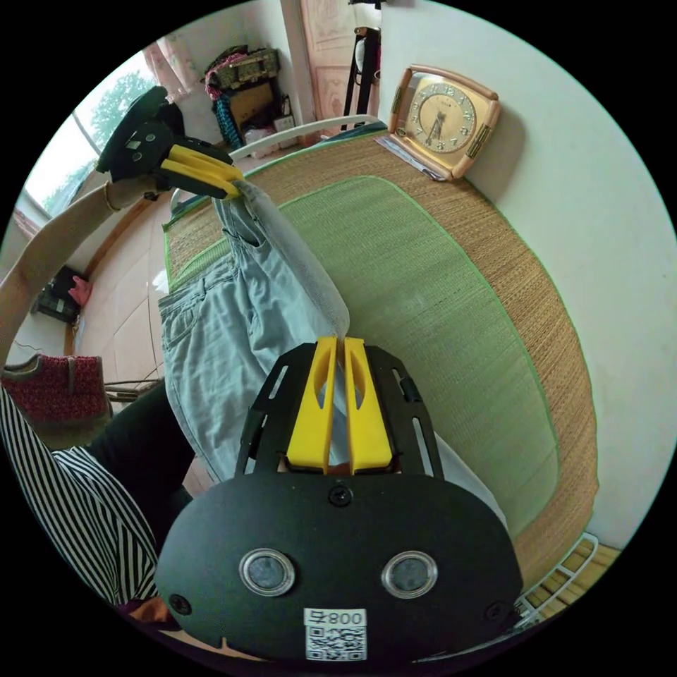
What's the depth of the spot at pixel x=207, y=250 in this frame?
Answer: approx. 17 in
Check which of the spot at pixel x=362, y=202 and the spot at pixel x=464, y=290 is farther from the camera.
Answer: the spot at pixel x=362, y=202
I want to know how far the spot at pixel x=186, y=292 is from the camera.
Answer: approx. 16 in
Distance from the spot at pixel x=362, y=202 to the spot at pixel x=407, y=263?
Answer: approx. 9 in
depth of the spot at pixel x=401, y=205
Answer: approx. 17 in
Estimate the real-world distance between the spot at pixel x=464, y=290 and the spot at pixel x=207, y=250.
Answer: approx. 26 in
